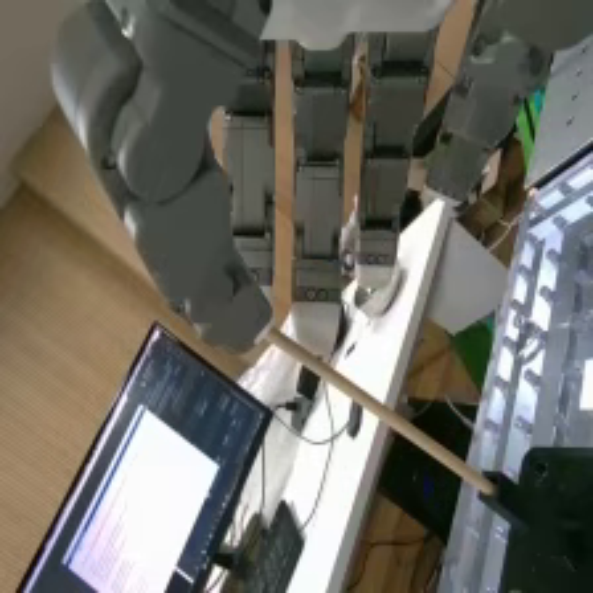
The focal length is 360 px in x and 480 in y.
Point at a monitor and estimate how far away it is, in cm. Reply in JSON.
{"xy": [146, 464], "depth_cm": 78.8}
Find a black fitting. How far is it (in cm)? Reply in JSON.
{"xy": [530, 509], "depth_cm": 15.7}
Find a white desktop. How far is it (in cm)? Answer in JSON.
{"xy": [403, 324], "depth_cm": 60.4}
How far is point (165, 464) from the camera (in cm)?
79.1
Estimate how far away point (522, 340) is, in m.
0.252
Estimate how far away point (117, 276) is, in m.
2.450
